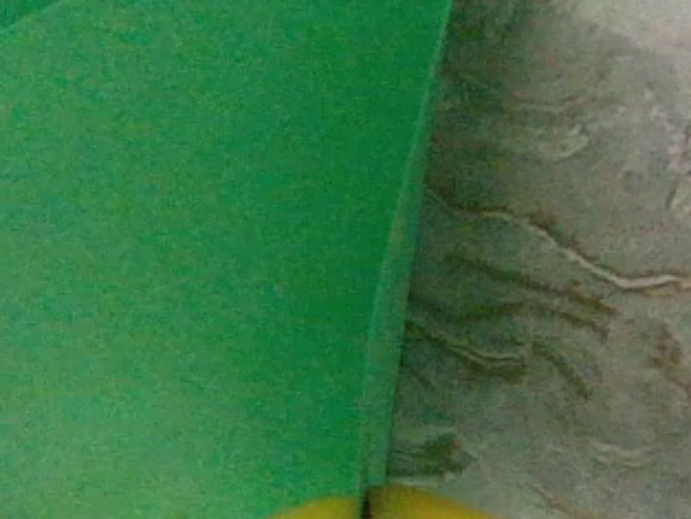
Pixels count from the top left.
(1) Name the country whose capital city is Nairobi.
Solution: Nairobi is the capital of Kenya.
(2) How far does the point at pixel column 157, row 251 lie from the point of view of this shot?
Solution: 3.2 inches
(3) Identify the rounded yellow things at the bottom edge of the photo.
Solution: Gripper fingertips
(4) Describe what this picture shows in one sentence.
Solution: A large green sheet-like item with a straight edge lies over a grey, marble-patterned surface, with yellow gripper tips at the bottom edge.
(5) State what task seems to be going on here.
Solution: Handling or folding a green sheet
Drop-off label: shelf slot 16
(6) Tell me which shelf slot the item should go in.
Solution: The item should go in shelf slot 16.
